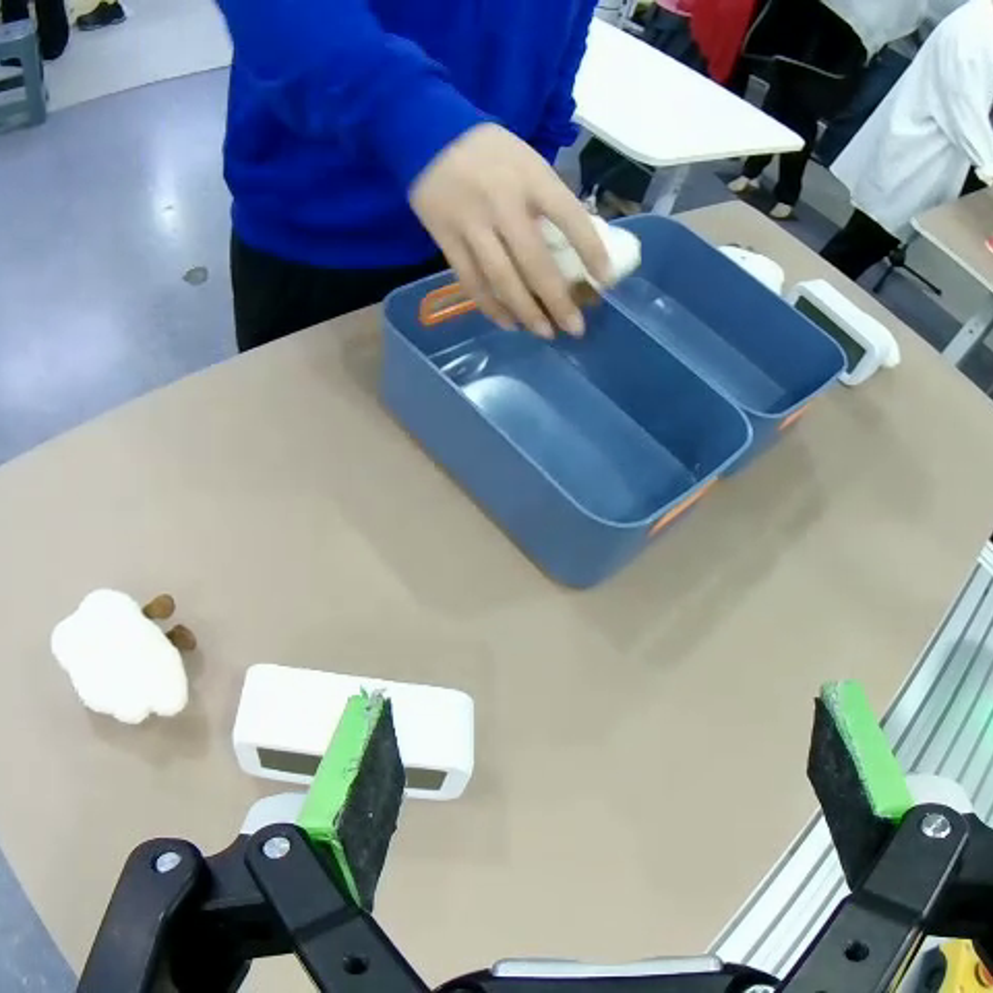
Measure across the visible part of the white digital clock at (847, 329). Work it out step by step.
Actual size ~ 13.5 cm
Opposite edges: (815, 279), (875, 371)
Size in pixels = sqrt((875 - 815)**2 + (371 - 279)**2) = 110 px
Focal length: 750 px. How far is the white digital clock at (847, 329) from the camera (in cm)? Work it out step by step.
Depth = focal length * actual size / size in pixels = 750 * 13.5 / 110 = 92.0 cm
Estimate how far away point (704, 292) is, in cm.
81.4
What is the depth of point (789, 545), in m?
0.68
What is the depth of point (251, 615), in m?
0.46
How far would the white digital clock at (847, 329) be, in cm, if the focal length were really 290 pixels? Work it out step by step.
Depth = focal length * actual size / size in pixels = 290 * 13.5 / 110 = 35.6 cm
